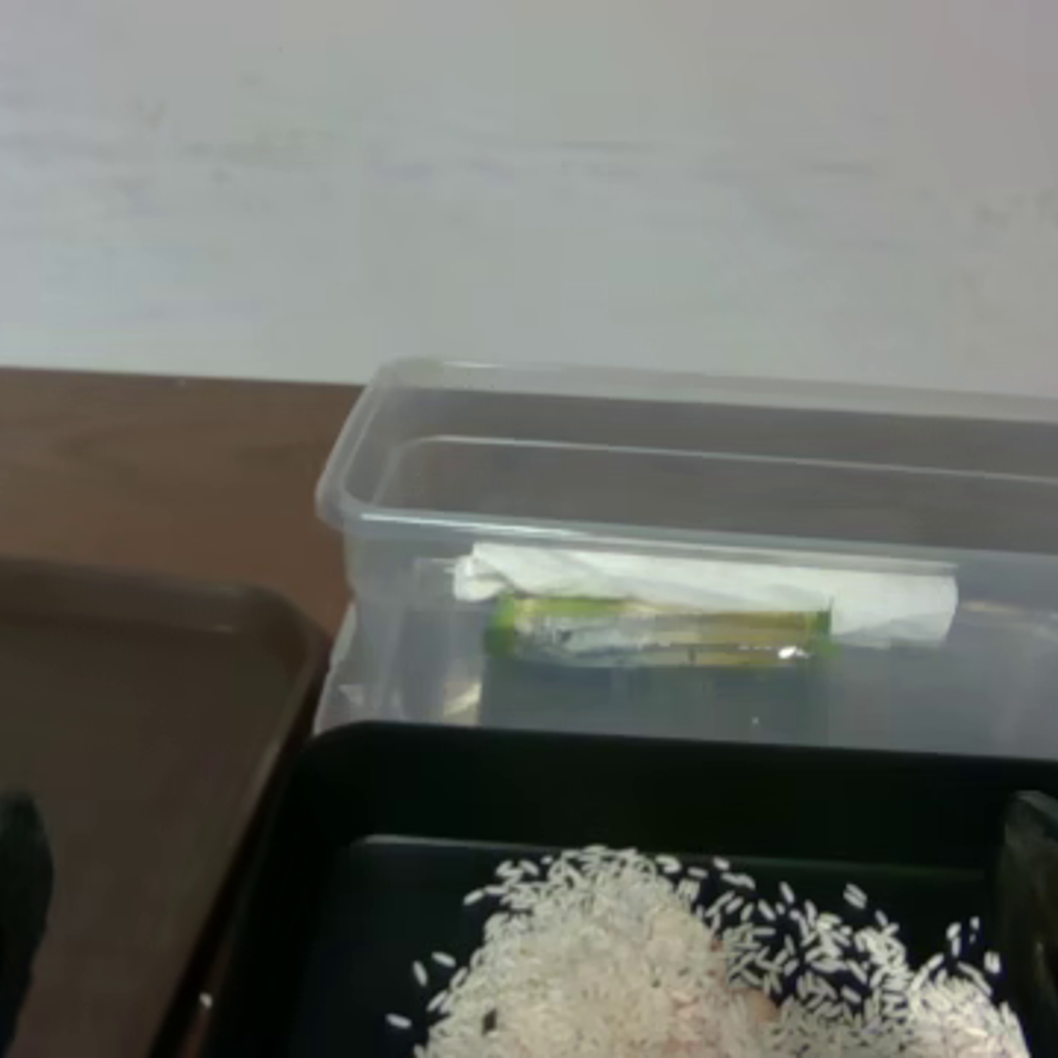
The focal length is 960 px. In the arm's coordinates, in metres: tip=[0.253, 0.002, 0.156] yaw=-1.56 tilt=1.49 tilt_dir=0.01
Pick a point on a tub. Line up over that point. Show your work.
Tub: at (809, 589)
Going straight down, the gripper lands: below the picture
Error right in the picture ≈ 0.117 m
Error up in the picture ≈ 0.242 m
Picture right, in the arm's axes = (cos(yaw), sin(yaw)) = (cos(-1.56), sin(-1.56)) = (0.011, -1.000)
Picture up, in the arm's axes = (-sin(yaw), cos(yaw)) = (1.000, 0.011)
Move = error right × picture right + error up × picture up = 0.117 × (0.011, -1.000) + 0.242 × (1.000, 0.011) = (0.243, -0.114) m
Goal = tip + move = (0.253, 0.002) + (0.243, -0.114) = (0.496, -0.112) m
Distance to move = √(0.243² + (-0.114)²) = 0.268 m
Already lined up (within 0.02 m)? 0.268 ≥ 0.02, so no
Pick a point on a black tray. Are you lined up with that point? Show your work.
Black tray: at (342, 853)
Going straight down, the gripper lands: below the picture
Error right in the picture ≈ -0.049 m
Error up in the picture ≈ 0.144 m
Picture right, in the arm's axes = (cos(yaw), sin(yaw)) = (cos(-1.56), sin(-1.56)) = (0.011, -1.000)
Picture up, in the arm's axes = (-sin(yaw), cos(yaw)) = (1.000, 0.011)
Move = error right × picture right + error up × picture up = -0.049 × (0.011, -1.000) + 0.144 × (1.000, 0.011) = (0.143, 0.051) m
Goal = tip + move = (0.253, 0.002) + (0.143, 0.051) = (0.396, 0.053) m
Distance to move = √(0.143² + 0.051²) = 0.152 m
Lined up (within 0.02 m)? 0.152 ≥ 0.02, so no
